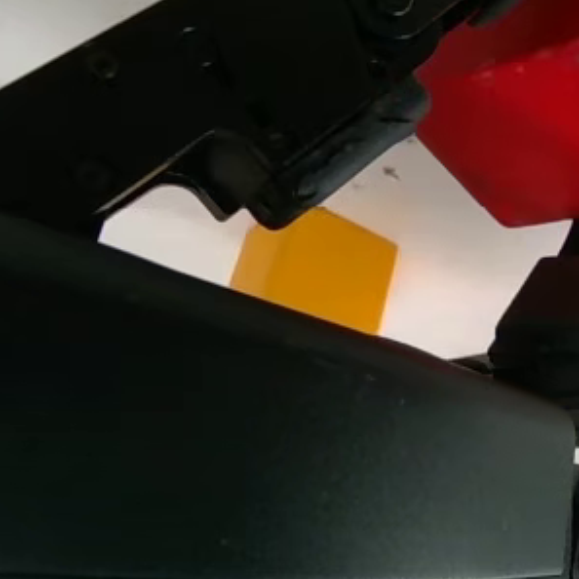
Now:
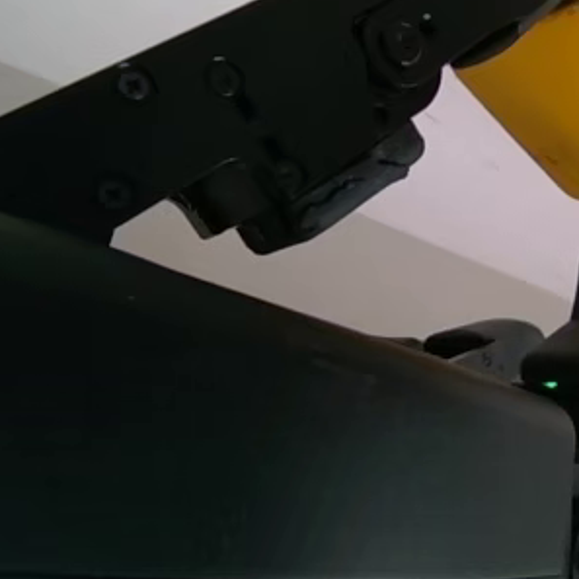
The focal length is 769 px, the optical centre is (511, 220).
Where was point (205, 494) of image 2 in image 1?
on the gripper
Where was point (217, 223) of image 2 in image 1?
on the gripper
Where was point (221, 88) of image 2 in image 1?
on the gripper
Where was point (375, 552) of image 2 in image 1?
on the gripper
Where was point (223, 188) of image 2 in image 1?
on the gripper
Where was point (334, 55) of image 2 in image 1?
on the gripper
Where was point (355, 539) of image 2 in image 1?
on the gripper
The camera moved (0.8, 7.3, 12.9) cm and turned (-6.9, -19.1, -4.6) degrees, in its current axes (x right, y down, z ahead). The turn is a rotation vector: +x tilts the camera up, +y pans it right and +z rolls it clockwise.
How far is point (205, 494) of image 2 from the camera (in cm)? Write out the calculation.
In image 1: it moves with the camera, so can't triangulate
Estimated depth ≈ 5.9 cm
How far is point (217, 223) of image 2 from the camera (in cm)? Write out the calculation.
In image 1: it moves with the camera, so can't triangulate
Estimated depth ≈ 8.5 cm
